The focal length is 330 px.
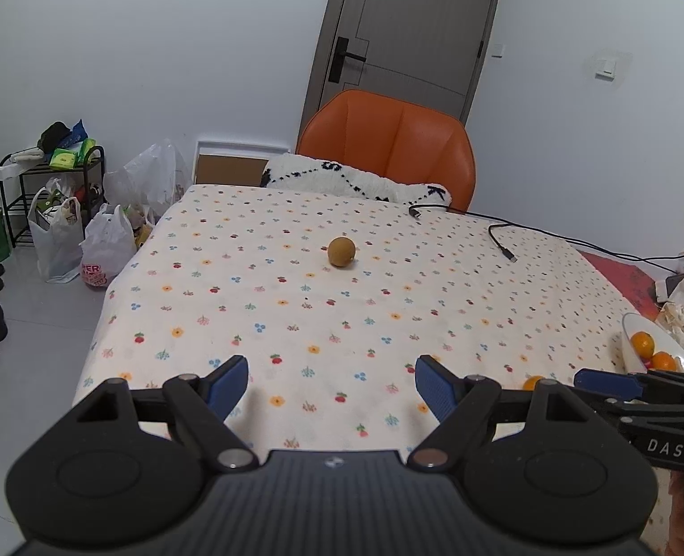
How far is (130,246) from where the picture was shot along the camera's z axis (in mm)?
1114

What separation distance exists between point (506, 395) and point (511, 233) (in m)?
0.525

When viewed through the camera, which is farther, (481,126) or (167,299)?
(481,126)

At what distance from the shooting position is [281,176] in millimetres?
775

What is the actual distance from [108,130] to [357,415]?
1.791 m

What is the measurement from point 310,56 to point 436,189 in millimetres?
1047

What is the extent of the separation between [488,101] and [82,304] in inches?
85.90

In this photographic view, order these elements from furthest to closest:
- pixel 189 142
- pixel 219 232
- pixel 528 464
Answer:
pixel 189 142
pixel 219 232
pixel 528 464

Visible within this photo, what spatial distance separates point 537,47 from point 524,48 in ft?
0.299

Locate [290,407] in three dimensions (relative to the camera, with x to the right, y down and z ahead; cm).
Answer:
(-2.9, 7.2, 17.4)

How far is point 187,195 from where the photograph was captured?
0.372 m

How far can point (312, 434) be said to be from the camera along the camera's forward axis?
16.3cm

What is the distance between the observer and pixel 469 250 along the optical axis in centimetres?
42.1

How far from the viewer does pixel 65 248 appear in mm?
1099

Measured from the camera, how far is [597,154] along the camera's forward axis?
88.8cm

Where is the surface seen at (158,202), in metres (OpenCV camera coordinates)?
(-0.801, -0.334, 1.274)

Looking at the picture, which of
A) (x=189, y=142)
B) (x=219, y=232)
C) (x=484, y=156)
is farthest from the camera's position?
(x=484, y=156)

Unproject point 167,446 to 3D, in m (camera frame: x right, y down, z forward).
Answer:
(-0.037, 0.036, 0.057)

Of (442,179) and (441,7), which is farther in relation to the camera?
(441,7)

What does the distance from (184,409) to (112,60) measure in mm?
1801

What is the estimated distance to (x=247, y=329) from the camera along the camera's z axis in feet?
0.710

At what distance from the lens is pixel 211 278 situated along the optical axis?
0.826 feet

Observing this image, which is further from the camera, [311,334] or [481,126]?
[481,126]
